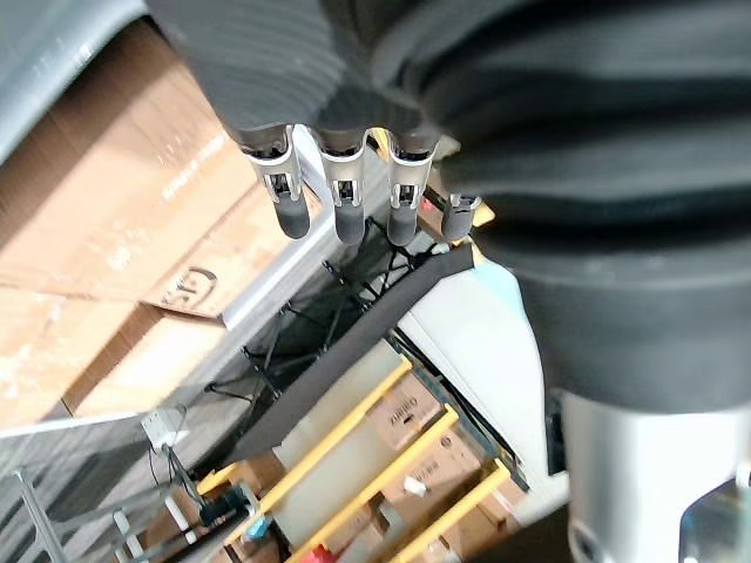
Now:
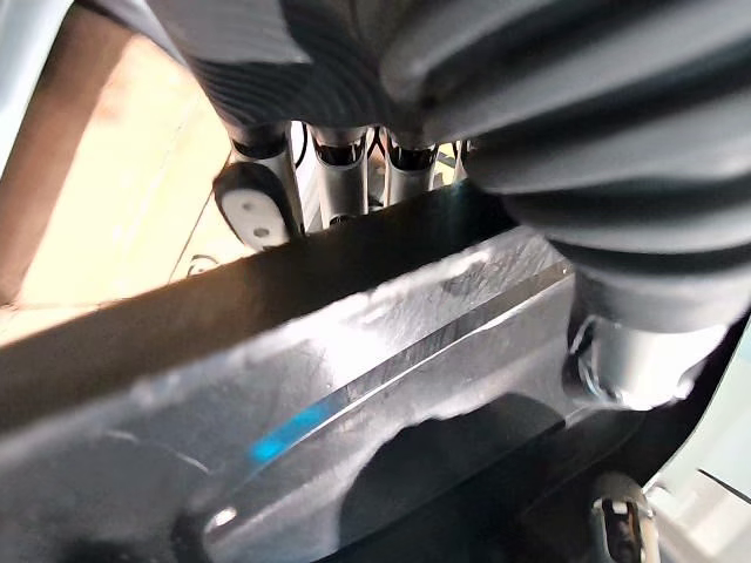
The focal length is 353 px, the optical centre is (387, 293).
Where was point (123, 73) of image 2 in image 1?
[148, 109]
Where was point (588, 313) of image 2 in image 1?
on the gripper
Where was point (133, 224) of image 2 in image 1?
[119, 248]
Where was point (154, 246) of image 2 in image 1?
[138, 271]
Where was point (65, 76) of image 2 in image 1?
[88, 98]
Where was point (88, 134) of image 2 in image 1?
[93, 157]
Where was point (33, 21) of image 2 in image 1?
[63, 41]
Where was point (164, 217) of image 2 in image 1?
[157, 246]
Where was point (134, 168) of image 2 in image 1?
[136, 196]
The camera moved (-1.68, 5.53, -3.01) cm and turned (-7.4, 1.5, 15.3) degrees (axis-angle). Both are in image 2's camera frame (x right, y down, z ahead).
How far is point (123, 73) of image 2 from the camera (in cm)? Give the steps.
Match in image 1: (148, 109)
Lens distortion: small
With the camera's turn undone = (148, 109) rotated by (7.4, -1.5, -15.3) degrees = (67, 123)
Disparity in x = 67 - 123 = -56 px
Pixels from centre = 67 - 387 = -320 px
Depth = (focal length × move right - pixels from centre × move ahead) / disparity = (353 × (-1.68) - (-320) × (-3.01)) / (-56) = (-593.04 - 963.2) / (-56) = -1556.24 / (-56) = 27.8 cm
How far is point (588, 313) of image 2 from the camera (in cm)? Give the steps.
Match in image 1: it moves with the camera, so can't triangulate
Depth by eye ≈ 8.6 cm
